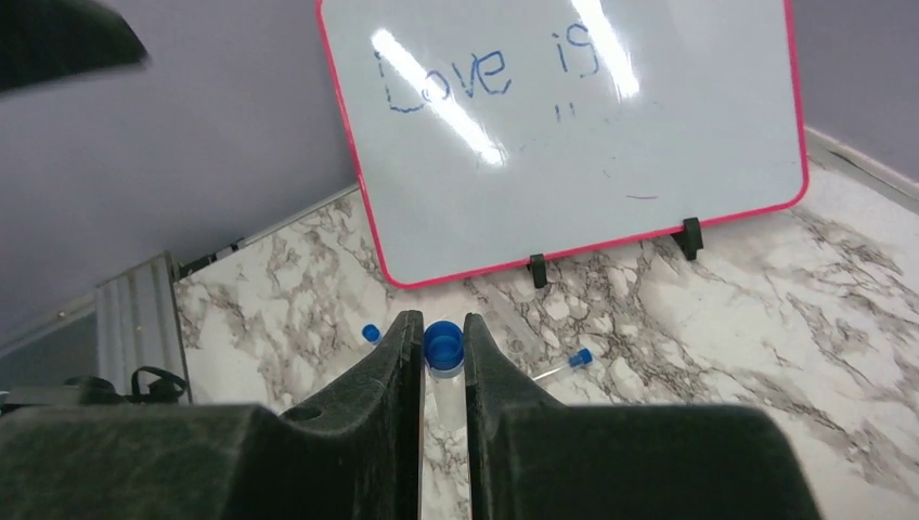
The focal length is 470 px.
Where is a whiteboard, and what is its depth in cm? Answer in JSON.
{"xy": [562, 125], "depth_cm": 44.2}
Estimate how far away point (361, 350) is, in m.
0.469
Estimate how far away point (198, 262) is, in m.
0.608
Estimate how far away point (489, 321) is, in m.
0.464
